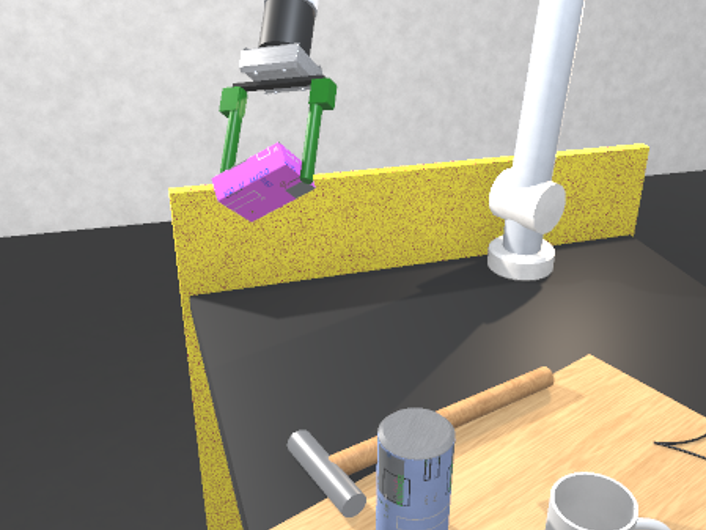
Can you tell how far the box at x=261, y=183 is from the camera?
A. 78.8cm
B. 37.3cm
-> A
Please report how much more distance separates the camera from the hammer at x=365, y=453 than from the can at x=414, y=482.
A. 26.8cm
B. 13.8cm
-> B
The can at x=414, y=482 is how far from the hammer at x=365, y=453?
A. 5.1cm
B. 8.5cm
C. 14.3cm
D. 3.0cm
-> C
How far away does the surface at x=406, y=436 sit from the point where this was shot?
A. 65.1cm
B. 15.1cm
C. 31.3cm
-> A
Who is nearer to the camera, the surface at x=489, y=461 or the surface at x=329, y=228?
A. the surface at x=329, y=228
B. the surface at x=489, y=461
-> B
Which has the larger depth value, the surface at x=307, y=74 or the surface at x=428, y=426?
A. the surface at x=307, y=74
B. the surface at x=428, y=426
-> A
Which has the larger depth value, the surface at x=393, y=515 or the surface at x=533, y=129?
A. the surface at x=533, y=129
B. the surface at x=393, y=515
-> A
